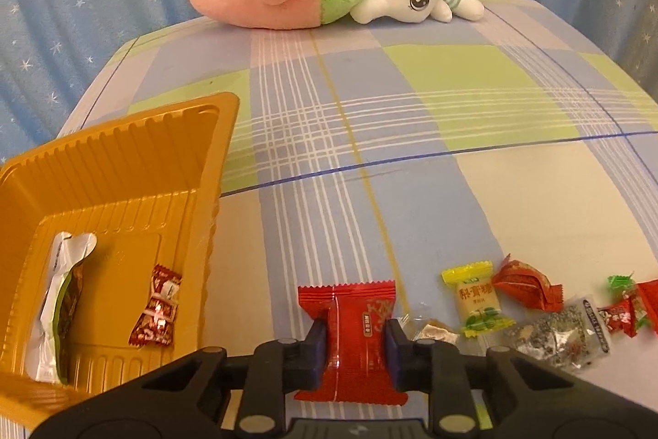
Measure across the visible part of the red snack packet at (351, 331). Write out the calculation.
True span ≈ 5.5 cm
Edge pixels: (351, 283), (351, 402)
Apparent span = 402 - 283 = 119 px
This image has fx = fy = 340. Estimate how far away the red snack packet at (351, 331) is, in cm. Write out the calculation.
Depth = focal length · true span / apparent span = 340 · 5.5 / 119 = 15.7 cm
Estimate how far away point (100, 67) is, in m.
0.497
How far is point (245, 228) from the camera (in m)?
0.222
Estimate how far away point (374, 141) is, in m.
0.260
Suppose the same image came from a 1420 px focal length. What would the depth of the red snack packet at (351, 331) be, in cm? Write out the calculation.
Depth = focal length · true span / apparent span = 1420 · 5.5 / 119 = 65.6 cm
